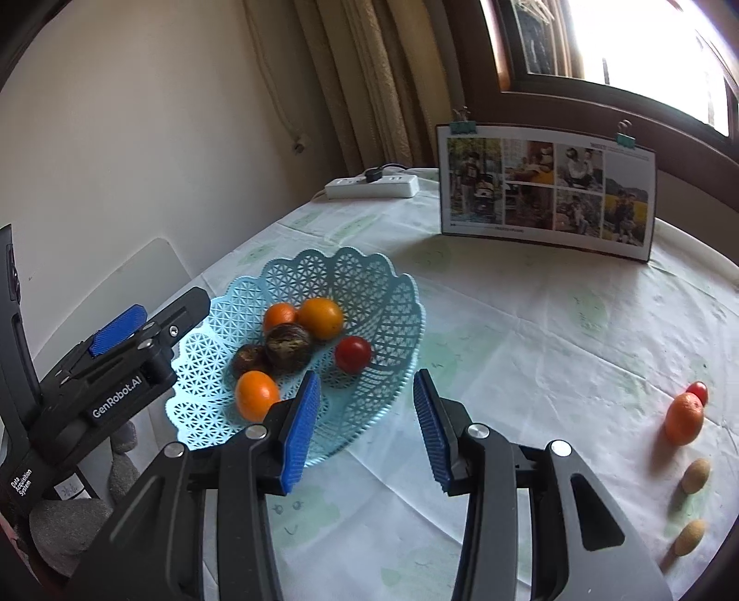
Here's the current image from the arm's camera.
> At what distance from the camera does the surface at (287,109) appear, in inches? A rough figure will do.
26 inches, roughly.
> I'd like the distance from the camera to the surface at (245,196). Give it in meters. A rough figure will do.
Looks like 0.72 meters.
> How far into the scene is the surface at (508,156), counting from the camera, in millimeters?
269 millimeters, roughly.
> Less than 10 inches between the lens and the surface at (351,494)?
Yes
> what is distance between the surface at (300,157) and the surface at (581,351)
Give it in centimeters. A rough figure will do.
Looks like 86 centimeters.
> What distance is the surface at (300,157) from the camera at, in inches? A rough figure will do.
Estimated at 30 inches.
